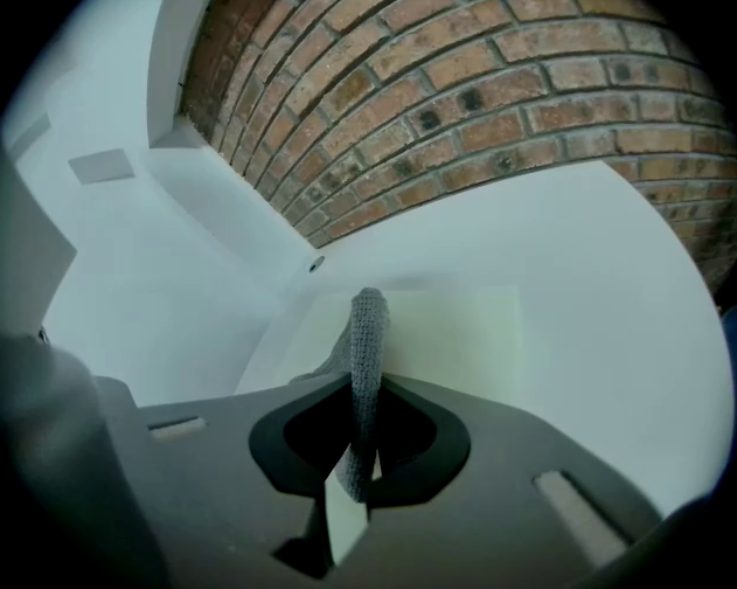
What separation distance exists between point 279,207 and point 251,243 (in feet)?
0.485

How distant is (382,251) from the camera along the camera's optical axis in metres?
0.346

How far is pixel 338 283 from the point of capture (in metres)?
0.381

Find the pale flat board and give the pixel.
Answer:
(459, 328)

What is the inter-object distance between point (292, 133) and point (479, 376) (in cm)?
51.8

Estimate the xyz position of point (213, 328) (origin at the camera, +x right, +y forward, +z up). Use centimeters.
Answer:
(-43.5, 39.5, -10.0)

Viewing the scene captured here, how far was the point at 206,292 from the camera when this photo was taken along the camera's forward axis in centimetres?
38.5

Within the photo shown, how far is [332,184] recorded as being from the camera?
1.247 feet

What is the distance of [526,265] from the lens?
153 mm

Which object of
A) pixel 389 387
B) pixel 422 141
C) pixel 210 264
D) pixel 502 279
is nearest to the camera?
pixel 389 387

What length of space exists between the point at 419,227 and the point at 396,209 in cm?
10.9

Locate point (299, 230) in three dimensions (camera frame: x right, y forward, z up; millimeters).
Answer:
(-241, 569, 222)

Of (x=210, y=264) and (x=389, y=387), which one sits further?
(x=210, y=264)

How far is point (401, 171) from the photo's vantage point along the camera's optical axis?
1.007 ft

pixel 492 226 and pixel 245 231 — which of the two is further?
pixel 245 231

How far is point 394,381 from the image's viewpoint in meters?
0.088

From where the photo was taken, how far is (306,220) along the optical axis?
515mm

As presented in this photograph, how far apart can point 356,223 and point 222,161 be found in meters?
0.494

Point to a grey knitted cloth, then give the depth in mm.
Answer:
(367, 332), 85 mm
